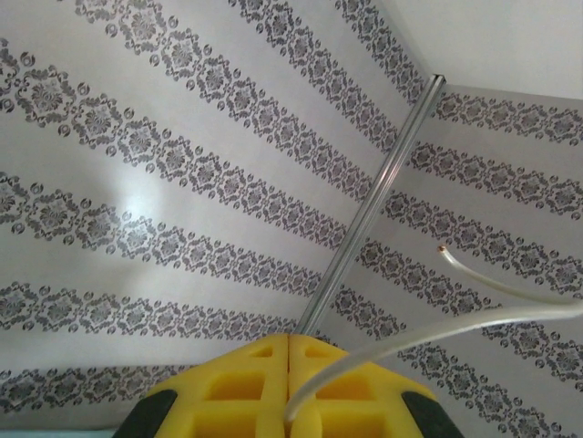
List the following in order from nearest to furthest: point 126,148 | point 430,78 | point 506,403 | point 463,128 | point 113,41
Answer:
point 113,41, point 126,148, point 506,403, point 463,128, point 430,78

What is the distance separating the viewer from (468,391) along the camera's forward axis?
26.86 inches

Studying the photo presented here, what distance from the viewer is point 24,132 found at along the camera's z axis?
1.341ft

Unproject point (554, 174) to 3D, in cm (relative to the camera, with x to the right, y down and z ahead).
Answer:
(52.0, -9.1, 68.5)

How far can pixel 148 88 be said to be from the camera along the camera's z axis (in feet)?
1.577

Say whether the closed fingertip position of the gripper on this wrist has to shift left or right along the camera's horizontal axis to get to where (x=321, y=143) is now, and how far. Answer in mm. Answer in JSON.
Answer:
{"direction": "right", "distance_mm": 72}

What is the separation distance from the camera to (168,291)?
2.052 ft

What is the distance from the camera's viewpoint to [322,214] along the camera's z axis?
82.3 centimetres

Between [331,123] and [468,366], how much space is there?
0.551 metres

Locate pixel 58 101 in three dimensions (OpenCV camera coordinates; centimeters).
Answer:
(-26.8, -14.2, 41.9)

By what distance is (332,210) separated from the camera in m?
0.845

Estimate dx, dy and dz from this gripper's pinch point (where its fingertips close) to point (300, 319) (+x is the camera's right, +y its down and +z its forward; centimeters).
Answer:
(3.7, 21.7, 83.0)

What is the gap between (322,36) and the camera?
63.9 cm

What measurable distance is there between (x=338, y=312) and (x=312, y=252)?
17.4cm

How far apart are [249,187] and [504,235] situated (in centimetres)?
51.7

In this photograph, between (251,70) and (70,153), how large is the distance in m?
0.295

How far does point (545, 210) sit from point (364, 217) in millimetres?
370

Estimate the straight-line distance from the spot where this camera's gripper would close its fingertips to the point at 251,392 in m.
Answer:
0.021

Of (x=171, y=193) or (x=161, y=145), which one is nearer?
(x=161, y=145)

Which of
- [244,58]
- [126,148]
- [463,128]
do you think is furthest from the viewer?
[463,128]

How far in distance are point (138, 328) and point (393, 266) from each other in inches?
22.04

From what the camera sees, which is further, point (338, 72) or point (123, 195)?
point (338, 72)

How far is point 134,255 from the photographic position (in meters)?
0.557

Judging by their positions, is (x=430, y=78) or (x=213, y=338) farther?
(x=430, y=78)

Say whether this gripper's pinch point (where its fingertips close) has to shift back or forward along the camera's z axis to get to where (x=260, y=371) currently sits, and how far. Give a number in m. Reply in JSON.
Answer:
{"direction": "back", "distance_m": 0.021}

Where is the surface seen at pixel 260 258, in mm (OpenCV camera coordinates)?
(-51, 76, 748)

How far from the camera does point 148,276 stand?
1.932 ft
